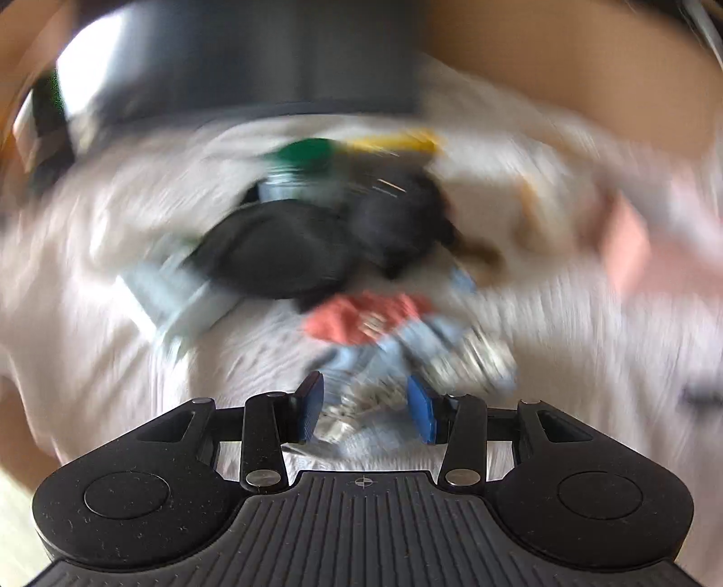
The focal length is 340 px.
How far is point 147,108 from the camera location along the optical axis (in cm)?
41.5

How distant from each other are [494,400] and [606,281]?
0.185 metres

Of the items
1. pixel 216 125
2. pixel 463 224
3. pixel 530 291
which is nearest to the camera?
pixel 530 291

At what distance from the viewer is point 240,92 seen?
37.1 cm

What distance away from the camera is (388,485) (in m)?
0.060

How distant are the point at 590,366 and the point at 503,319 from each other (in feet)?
0.253

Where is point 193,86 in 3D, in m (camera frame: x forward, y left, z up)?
(0.378, 0.253, 0.310)

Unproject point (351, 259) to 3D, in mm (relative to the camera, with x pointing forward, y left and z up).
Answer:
(243, 10, 27)

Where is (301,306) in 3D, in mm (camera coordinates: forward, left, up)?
(240, 46, -7)

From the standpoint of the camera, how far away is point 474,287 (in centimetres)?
25.7

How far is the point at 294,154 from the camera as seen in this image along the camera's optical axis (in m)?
0.271

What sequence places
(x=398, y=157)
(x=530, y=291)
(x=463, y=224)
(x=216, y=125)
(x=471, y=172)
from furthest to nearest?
1. (x=216, y=125)
2. (x=471, y=172)
3. (x=463, y=224)
4. (x=398, y=157)
5. (x=530, y=291)

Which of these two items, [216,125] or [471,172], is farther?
[216,125]

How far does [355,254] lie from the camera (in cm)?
24.5

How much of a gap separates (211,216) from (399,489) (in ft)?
1.021

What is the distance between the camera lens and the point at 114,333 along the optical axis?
9.30 inches

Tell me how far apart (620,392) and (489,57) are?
1.425 feet

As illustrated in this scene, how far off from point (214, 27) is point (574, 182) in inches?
18.36

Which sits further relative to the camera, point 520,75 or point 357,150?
point 520,75

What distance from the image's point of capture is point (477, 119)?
14.38 inches

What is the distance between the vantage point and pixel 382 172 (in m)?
0.238

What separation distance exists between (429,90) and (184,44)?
36.1 centimetres

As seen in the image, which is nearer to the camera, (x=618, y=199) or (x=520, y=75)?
(x=618, y=199)
